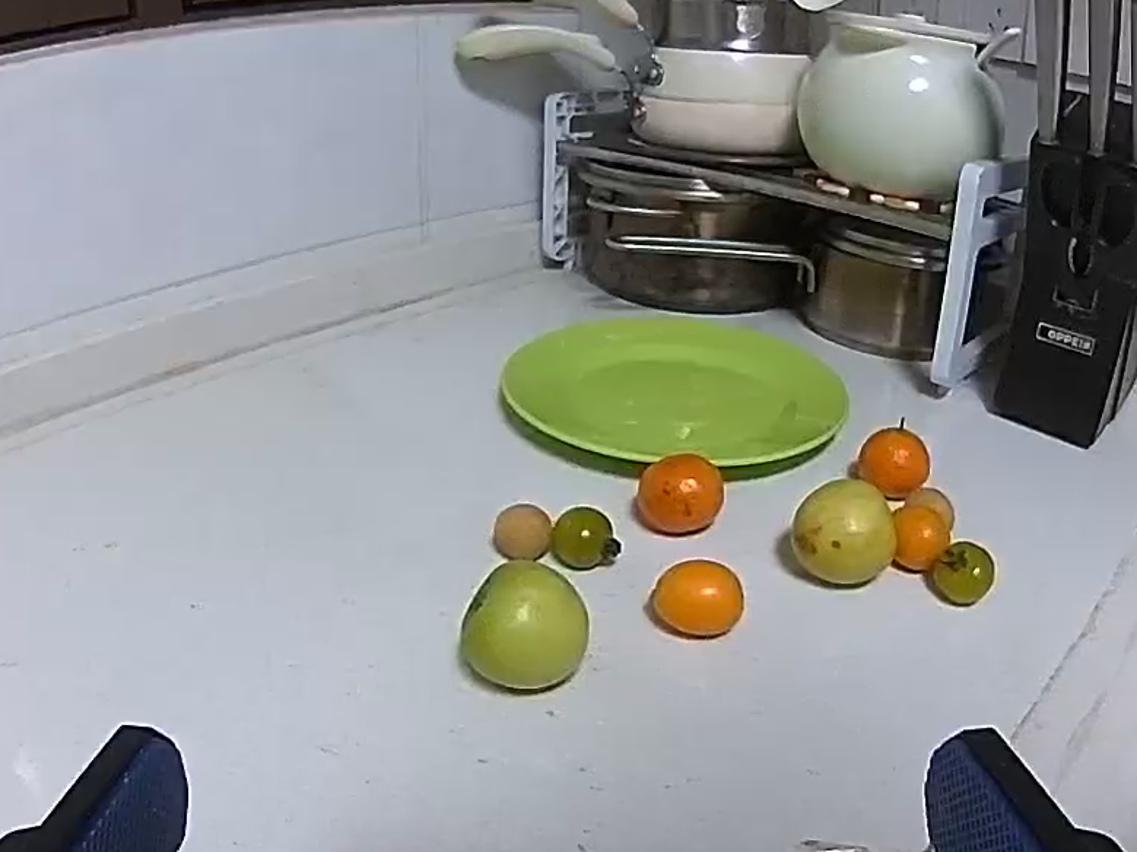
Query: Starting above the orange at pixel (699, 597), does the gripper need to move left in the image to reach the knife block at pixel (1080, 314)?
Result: no
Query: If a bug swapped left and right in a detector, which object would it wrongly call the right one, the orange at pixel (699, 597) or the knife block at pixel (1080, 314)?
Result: the orange
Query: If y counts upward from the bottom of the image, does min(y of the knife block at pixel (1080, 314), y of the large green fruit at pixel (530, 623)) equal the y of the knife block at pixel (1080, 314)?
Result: no
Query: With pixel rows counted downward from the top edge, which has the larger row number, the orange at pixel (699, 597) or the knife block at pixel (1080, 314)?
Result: the orange
